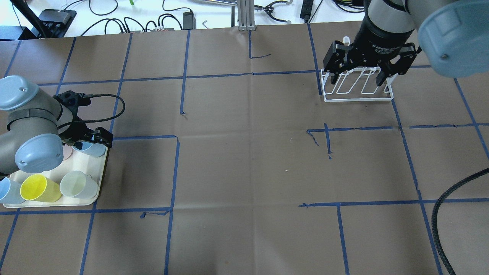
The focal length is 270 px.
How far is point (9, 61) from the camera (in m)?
1.087
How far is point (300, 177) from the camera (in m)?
0.819
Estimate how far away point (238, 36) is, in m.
1.057
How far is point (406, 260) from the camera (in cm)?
71.2
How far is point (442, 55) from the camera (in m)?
0.256
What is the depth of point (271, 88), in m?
0.951
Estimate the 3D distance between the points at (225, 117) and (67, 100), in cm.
45.1
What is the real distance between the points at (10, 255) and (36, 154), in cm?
50.6
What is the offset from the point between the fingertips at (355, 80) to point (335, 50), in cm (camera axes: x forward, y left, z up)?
-9.0, 7.1, 3.4
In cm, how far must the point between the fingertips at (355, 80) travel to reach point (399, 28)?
18.7
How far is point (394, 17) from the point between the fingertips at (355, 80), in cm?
20.4
